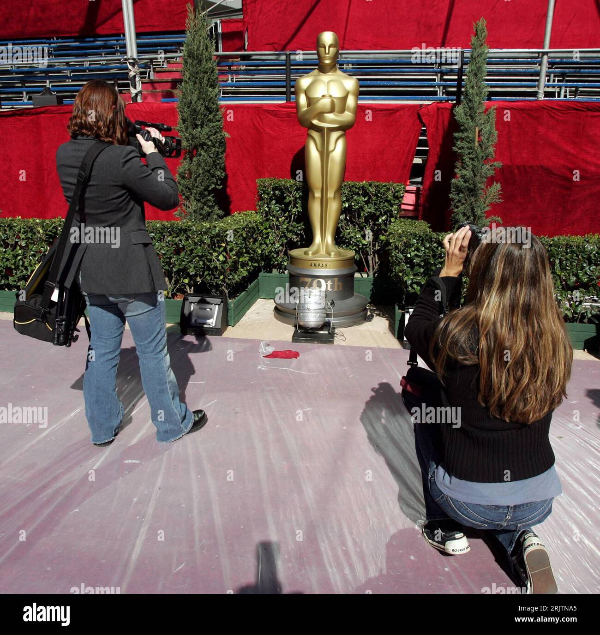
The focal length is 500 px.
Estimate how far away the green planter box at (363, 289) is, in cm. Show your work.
Edges: (369, 276), (369, 300)
Physical span ≈ 31.2 cm
Apparent span = 300 - 276 = 24 px
Depth = focal length · physical span / apparent span = 500 · 31.2 / 24 = 650.0 cm
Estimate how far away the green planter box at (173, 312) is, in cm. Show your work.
Edges: (173, 299), (173, 324)
Physical span ≈ 27.7 cm
Apparent span = 324 - 299 = 25 px
Depth = focal length · physical span / apparent span = 500 · 27.7 / 25 = 554.0 cm
